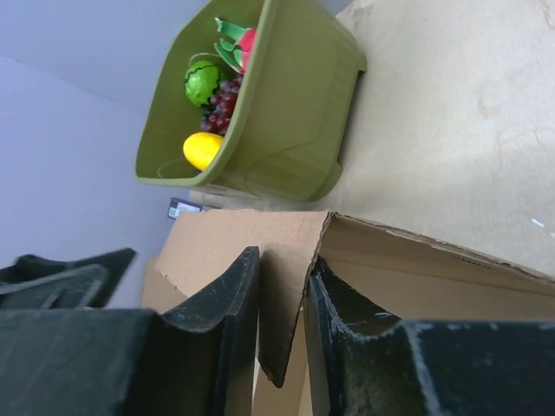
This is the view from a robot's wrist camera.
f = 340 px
Q1. Please report the distance between the lens and the spot at pixel <483, 105>. Answer in a sentence.
A1. From the viewpoint of this photo, the spot at pixel <483, 105> is 12.1 inches away.

Q2. Looking at this photo, is the spot at pixel <114, 107> or the spot at pixel <401, 349> farther from where the picture was taken? Answer in a sentence.
A2. Of the two, the spot at pixel <114, 107> and the spot at pixel <401, 349>, the farther is the spot at pixel <114, 107>.

Q3. The spot at pixel <117, 181> — depth? Answer in a sentence.
A3. From the lens, the spot at pixel <117, 181> is about 29.4 inches away.

Q4. Distance from camera: which is greater, the spot at pixel <55, 30> or the spot at pixel <494, 354>? Answer in a sentence.
A4. Of the spot at pixel <55, 30> and the spot at pixel <494, 354>, the one sitting further away is the spot at pixel <55, 30>.

